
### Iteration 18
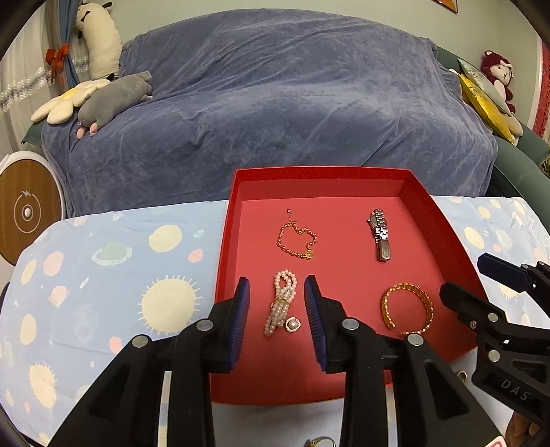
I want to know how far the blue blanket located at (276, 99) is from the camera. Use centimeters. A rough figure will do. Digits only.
66

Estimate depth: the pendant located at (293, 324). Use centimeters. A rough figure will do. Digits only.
17

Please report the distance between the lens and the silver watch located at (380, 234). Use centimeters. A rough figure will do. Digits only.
23


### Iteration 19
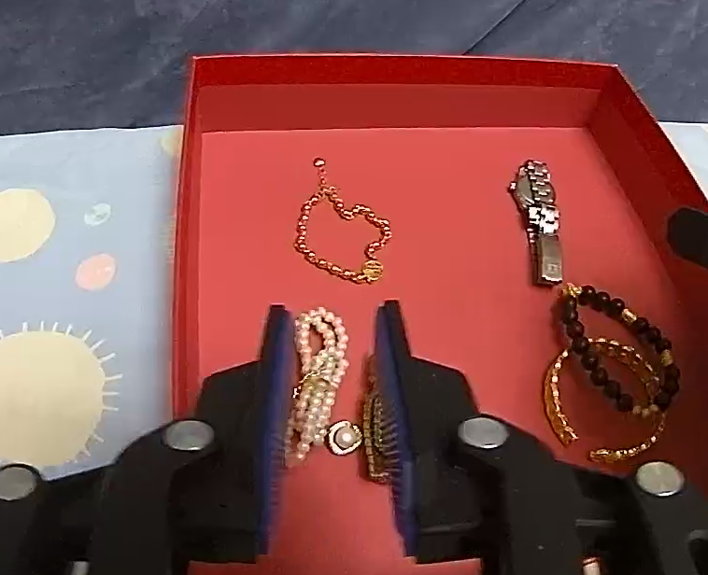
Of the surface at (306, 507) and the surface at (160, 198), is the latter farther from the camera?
Yes.

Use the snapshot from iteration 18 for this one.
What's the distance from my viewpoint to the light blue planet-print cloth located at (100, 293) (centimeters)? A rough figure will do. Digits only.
19

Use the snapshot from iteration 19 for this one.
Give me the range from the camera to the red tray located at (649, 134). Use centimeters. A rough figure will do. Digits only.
28

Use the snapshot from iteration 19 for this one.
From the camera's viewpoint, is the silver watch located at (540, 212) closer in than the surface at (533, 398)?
No.

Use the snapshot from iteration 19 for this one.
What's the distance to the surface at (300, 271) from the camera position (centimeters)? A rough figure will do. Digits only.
26

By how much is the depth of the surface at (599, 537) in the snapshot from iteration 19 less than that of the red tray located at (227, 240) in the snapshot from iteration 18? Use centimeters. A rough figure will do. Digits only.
12

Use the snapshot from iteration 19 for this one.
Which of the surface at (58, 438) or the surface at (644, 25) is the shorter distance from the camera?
surface at (58, 438)

